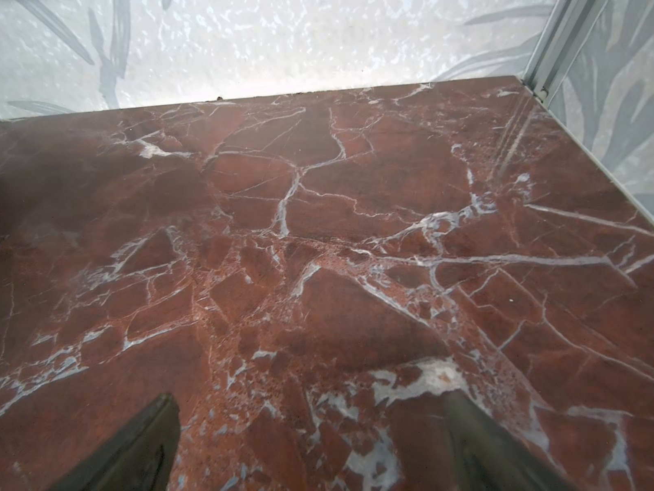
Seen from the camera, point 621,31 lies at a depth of 31 cm.
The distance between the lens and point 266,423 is 15 cm.
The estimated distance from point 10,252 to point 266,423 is 27 cm.
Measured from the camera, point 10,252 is 22 cm away.
